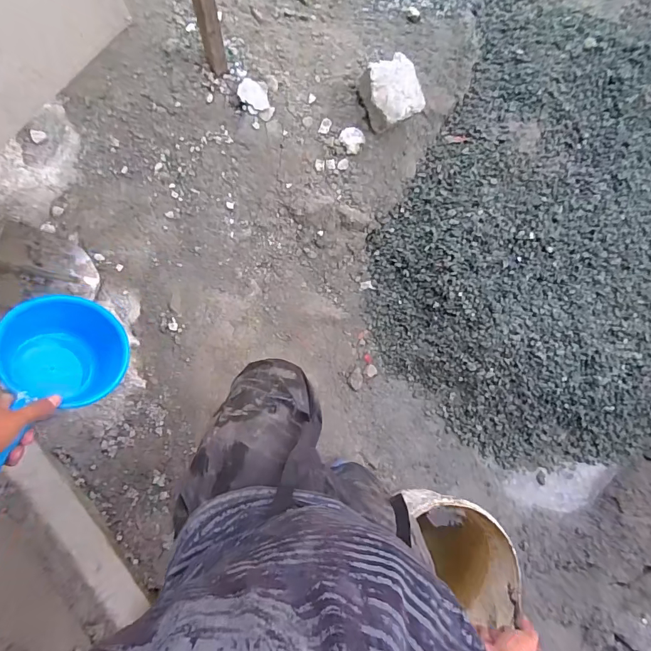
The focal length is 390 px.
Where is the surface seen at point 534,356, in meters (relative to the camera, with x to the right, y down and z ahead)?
(0.731, 0.109, 1.378)

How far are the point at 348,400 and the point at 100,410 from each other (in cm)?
79.7

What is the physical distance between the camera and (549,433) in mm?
1469

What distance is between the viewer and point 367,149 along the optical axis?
137.0cm

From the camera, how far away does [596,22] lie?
1.578 metres

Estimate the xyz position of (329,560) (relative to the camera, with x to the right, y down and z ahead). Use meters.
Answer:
(0.003, 0.188, 0.314)

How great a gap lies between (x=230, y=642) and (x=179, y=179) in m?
1.306

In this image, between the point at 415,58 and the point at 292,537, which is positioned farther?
the point at 415,58

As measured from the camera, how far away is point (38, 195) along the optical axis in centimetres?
117.2

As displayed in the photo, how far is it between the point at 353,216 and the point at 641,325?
1.119 metres

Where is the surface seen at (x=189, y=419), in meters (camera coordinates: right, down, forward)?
(-0.428, 0.296, 1.233)

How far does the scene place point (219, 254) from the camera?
1.309 metres

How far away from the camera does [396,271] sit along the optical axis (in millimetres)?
1461

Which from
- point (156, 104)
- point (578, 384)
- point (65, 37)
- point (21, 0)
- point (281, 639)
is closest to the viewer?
point (281, 639)

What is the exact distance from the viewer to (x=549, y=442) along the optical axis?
4.876 feet

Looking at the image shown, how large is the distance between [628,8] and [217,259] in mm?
1980

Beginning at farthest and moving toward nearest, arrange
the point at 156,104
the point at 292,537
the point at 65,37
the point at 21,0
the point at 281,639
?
the point at 156,104, the point at 65,37, the point at 21,0, the point at 292,537, the point at 281,639

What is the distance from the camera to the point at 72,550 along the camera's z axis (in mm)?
915

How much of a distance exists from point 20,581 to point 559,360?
5.200 feet

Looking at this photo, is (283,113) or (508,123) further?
(508,123)

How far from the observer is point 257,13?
1305 mm

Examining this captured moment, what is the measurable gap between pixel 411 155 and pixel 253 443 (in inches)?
48.86
